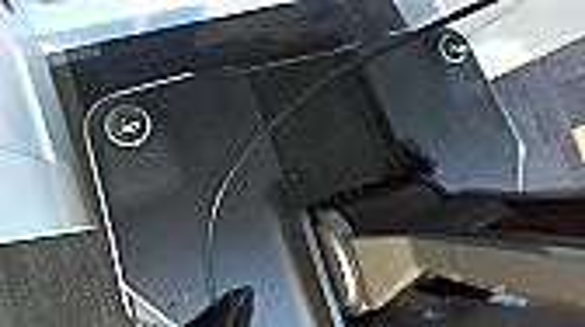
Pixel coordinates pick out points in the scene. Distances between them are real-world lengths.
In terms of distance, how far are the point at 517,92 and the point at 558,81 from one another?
0.179 meters

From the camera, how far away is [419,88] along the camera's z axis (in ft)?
1.725

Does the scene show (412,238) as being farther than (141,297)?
No

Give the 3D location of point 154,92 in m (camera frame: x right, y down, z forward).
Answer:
(-0.180, -0.109, 0.422)

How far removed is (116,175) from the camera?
0.385m

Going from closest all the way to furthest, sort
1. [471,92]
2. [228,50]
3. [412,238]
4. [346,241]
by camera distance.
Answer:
[412,238] < [346,241] < [471,92] < [228,50]

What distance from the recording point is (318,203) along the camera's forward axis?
459 millimetres

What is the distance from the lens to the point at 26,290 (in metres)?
0.581

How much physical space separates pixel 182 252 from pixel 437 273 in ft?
0.930

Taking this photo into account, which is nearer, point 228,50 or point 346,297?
point 346,297

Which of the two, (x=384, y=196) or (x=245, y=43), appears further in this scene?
(x=245, y=43)

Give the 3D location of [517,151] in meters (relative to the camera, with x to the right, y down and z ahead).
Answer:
(0.397, -0.037, 0.540)

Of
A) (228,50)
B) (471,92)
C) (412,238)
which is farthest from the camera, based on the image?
(228,50)

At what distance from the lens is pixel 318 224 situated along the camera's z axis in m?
0.380

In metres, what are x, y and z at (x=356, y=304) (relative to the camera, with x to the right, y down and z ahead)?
(0.075, 0.144, 0.339)

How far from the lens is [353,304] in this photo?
0.343 meters

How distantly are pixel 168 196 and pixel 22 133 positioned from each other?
201 millimetres

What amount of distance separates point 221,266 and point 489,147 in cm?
47.3

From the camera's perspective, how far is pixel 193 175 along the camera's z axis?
16.04 inches

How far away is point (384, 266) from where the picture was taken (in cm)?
28.5

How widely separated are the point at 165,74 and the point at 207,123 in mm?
333

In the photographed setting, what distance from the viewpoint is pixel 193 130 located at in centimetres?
42.3

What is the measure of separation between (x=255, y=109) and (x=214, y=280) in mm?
237
